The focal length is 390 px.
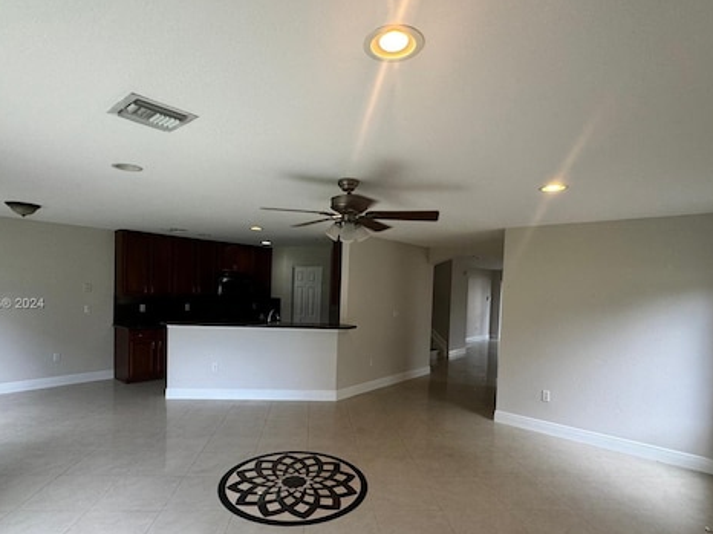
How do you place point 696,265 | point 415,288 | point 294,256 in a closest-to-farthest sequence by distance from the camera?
1. point 696,265
2. point 415,288
3. point 294,256

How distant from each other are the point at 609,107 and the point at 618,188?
1.44 meters

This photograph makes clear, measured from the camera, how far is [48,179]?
2.96 m

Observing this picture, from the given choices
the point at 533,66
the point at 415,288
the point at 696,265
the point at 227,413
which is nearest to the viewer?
the point at 533,66

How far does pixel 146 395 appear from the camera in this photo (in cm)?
495

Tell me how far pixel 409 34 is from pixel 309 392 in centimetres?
454

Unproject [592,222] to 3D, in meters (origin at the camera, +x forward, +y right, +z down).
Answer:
(4.12, 2.36, -0.41)

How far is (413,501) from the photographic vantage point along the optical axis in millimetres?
2655

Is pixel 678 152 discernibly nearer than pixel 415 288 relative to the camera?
Yes

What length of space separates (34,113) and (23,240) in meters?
4.35

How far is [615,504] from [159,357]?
5848 millimetres

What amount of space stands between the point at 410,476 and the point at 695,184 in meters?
2.85

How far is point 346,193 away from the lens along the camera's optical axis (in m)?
2.85

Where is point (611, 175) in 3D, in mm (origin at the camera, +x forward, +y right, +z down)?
(2581, 1570, -546)

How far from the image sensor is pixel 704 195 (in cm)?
299

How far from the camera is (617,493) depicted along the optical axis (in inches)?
116

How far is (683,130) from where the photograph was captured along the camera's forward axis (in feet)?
6.22

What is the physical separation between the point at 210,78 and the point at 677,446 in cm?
461

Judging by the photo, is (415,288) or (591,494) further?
(415,288)

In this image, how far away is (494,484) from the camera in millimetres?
2975

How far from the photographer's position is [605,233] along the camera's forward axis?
4.04 m

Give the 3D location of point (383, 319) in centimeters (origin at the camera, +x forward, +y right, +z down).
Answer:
(598, 39, 84)

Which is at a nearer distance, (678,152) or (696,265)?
(678,152)
